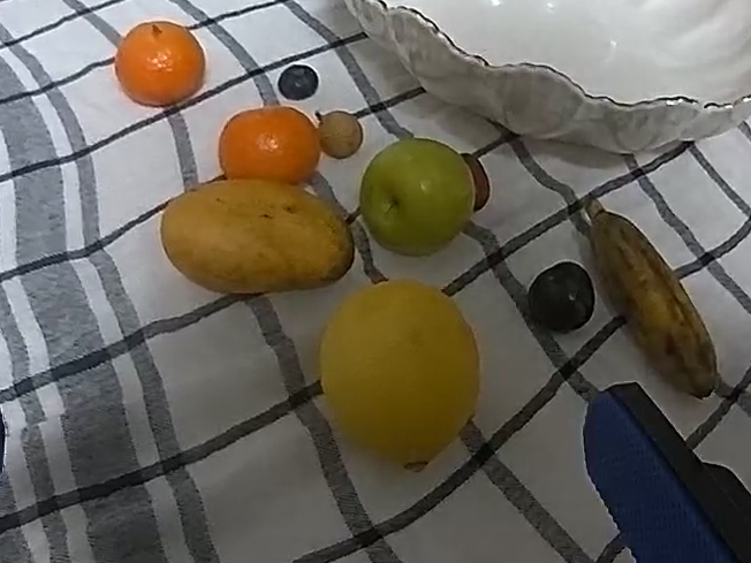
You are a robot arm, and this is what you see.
distance camera to the lemon at pixel (401, 358): 9 inches
distance camera to the green apple at pixel (419, 187): 11 inches
distance camera to the white scalloped bowl at pixel (554, 9): 18 inches
the green apple at pixel (419, 187) width across: 2 inches
the lemon at pixel (401, 358)_width: 2 inches
line length the lemon at pixel (401, 358) to the white scalloped bowl at pixel (554, 9): 13 inches
